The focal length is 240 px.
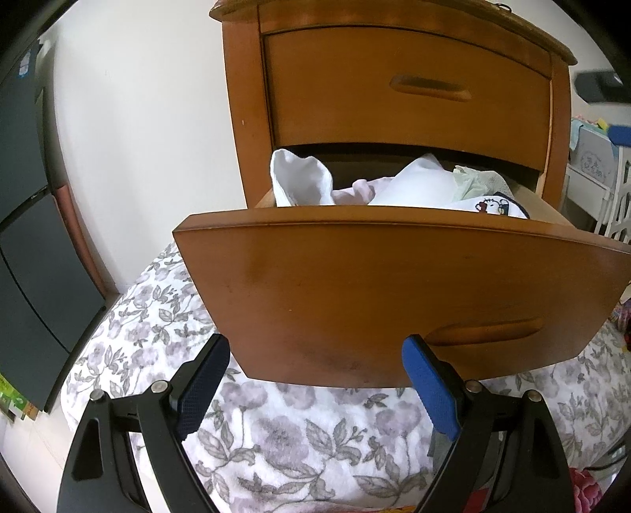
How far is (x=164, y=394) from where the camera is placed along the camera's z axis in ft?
0.209

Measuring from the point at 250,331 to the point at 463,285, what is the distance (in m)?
0.128

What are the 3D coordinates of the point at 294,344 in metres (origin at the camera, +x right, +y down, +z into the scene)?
(-0.013, 0.047, 0.151)

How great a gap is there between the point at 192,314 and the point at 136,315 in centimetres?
16.0

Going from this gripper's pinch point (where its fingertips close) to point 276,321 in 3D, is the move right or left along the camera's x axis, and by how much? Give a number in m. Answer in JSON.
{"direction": "left", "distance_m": 0.022}

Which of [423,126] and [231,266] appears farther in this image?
[423,126]

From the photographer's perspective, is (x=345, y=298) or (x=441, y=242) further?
(x=345, y=298)

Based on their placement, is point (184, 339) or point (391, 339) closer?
point (391, 339)

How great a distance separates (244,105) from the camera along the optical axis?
222 millimetres

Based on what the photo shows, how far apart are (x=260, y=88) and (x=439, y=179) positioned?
0.216 m

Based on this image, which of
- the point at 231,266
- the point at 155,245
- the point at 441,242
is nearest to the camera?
the point at 441,242

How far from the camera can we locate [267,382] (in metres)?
0.310

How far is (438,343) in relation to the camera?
0.135 metres

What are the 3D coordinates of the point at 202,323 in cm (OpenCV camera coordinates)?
(-20.7, 9.7, 40.3)

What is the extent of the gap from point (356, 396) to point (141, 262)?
46.15 inches

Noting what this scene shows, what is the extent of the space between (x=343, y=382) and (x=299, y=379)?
3.6 cm

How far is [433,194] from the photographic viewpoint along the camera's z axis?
0.201m

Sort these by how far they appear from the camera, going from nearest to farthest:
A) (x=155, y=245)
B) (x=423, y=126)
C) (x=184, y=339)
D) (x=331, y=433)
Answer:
(x=423, y=126)
(x=331, y=433)
(x=184, y=339)
(x=155, y=245)

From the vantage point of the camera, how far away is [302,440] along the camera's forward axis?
24.2 centimetres

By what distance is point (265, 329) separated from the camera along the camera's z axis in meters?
0.145

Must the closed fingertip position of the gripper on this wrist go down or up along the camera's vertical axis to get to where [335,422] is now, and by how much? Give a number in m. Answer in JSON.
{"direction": "down", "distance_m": 0.154}

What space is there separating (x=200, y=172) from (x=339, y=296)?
76.7 cm

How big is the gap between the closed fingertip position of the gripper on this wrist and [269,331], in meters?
0.032

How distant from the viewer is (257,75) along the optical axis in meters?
0.198

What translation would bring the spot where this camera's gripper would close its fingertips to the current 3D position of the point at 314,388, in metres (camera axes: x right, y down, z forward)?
(0.000, 0.124, 0.169)

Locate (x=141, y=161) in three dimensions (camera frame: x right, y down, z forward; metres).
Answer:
(-0.654, -0.414, 0.669)

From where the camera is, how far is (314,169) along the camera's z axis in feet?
0.713
